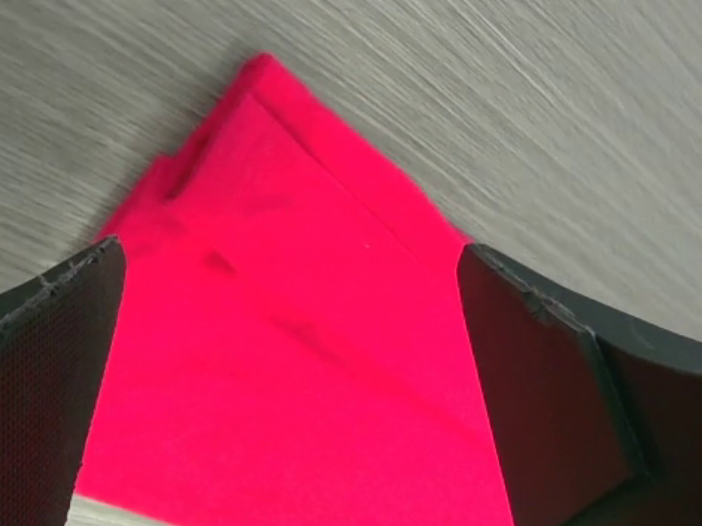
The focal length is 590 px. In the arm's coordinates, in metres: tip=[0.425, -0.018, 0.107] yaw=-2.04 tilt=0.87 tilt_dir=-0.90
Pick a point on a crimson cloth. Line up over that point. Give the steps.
Crimson cloth: at (289, 395)
Where the gripper would land: (200, 209)
Offset right in the image ≈ 0.042 m
Offset up in the image ≈ -0.089 m
Image right, in the arm's axes = (cos(yaw), sin(yaw)) = (cos(-2.04), sin(-2.04)) = (-0.452, -0.892)
Image up, in the arm's axes = (-sin(yaw), cos(yaw)) = (0.892, -0.452)
Move = offset right × image right + offset up × image up = 0.042 × (-0.452, -0.892) + (-0.089) × (0.892, -0.452) = (-0.098, 0.003) m
New position = tip + move = (0.425, -0.018) + (-0.098, 0.003) = (0.327, -0.015) m
Length of the move = √((-0.098)² + 0.003²) = 0.098 m
Lined up already (within 0.02 m)? 0.098 ≥ 0.02, so no
